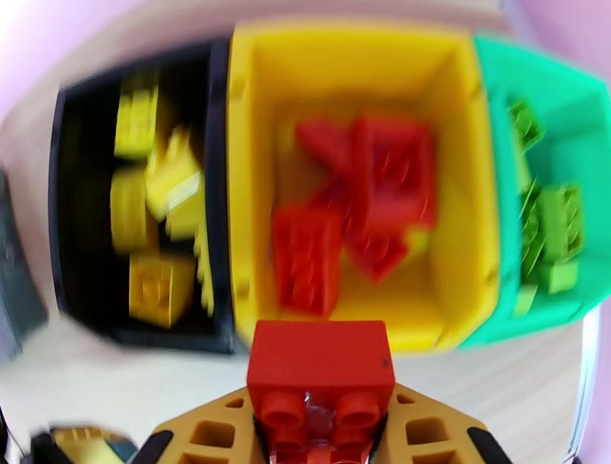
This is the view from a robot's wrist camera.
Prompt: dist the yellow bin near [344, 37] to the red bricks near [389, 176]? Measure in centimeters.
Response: 7.2

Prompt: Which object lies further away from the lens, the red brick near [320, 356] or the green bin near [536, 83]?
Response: green bin

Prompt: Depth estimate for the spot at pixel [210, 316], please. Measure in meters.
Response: 0.188

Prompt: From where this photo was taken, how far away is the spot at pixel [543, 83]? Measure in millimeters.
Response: 140

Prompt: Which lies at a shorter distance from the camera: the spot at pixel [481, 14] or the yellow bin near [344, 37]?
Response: yellow bin near [344, 37]

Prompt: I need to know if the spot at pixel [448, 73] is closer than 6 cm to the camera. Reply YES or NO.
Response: NO.

